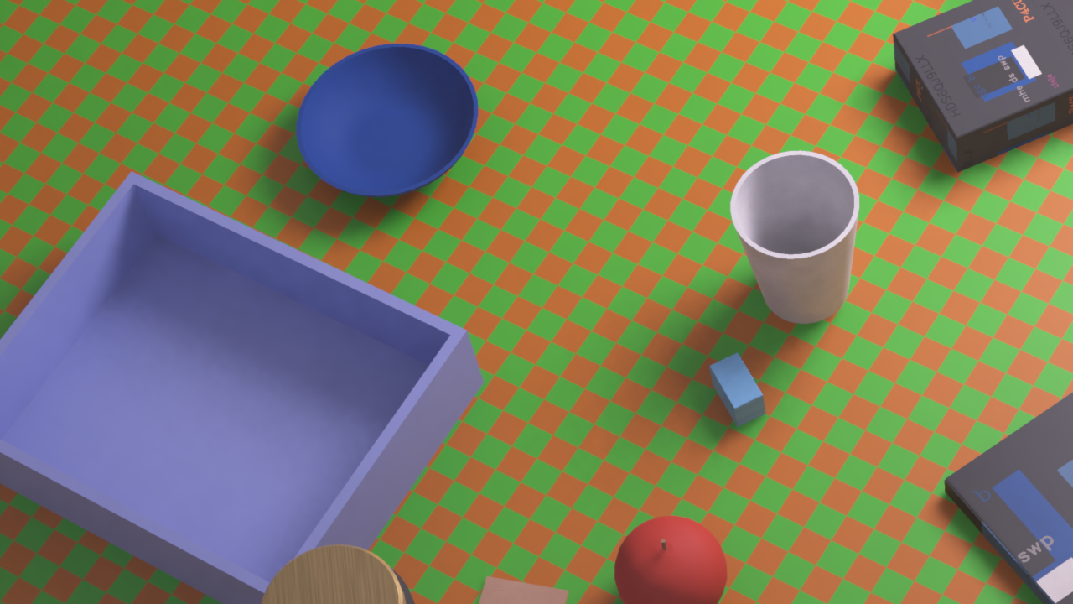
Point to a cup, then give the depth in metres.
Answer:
(798, 222), 1.791 metres

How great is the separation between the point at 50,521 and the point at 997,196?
636mm

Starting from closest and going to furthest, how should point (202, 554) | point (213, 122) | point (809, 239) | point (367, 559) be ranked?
point (367, 559), point (202, 554), point (809, 239), point (213, 122)

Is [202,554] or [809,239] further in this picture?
[809,239]

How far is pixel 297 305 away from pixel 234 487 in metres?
0.135

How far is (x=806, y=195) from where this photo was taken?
176.9 centimetres

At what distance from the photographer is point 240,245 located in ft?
5.988

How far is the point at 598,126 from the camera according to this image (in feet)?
6.206

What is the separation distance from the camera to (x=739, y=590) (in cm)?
170.0

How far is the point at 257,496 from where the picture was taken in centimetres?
177.9

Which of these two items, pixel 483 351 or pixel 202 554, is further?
pixel 483 351

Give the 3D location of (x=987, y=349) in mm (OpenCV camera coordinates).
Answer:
(279, 29, 1760)

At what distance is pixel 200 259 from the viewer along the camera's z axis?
1879mm

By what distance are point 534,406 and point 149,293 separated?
27.6cm

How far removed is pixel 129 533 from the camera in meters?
1.737

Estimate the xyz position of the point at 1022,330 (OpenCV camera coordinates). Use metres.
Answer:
(0.301, 0.017, 1.763)

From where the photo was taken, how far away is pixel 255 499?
5.834 feet

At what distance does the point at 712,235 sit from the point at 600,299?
8.4cm
